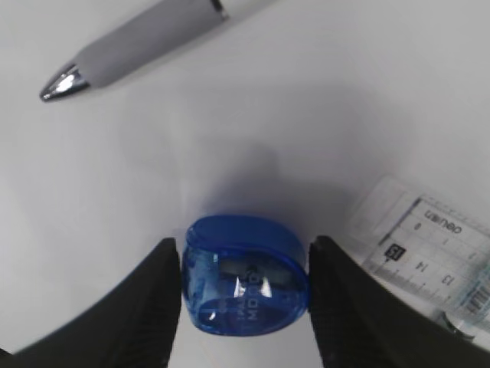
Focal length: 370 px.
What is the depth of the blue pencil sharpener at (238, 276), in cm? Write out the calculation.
Physical span ≈ 3.7 cm
Edges: (182, 276), (306, 276)
Span in pixels = 306 - 182 = 124 px
Depth = focal length · physical span / span in pixels = 370 · 3.7 / 124 = 11.0 cm
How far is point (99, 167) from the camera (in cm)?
12.0
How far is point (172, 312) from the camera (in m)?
0.10
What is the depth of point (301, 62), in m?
0.10
